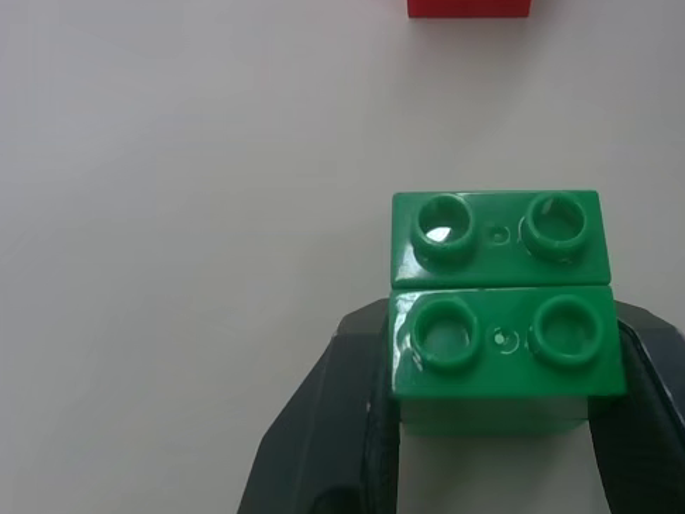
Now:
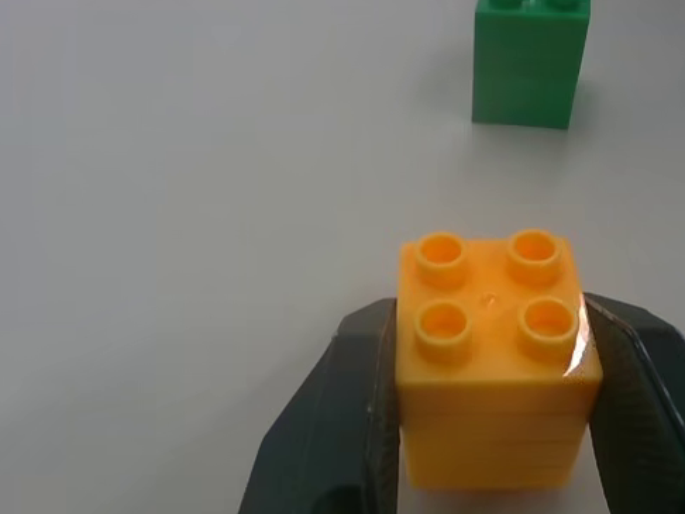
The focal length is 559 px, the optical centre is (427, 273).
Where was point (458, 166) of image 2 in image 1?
hidden
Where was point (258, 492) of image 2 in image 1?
on the gripper
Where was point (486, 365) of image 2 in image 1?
moved
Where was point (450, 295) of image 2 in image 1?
moved
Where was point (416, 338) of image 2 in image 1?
moved
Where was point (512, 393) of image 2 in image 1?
moved
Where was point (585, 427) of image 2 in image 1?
on the gripper
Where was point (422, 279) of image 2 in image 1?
moved
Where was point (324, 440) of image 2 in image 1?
on the gripper
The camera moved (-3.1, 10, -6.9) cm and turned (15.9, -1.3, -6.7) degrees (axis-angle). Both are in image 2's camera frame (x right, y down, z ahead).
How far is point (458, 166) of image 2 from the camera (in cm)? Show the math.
In image 1: hidden, so can't triangulate
Estimated depth: about 17.5 cm
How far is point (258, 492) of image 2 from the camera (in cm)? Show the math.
In image 1: it moves with the camera, so can't triangulate
Estimated depth: about 6.0 cm
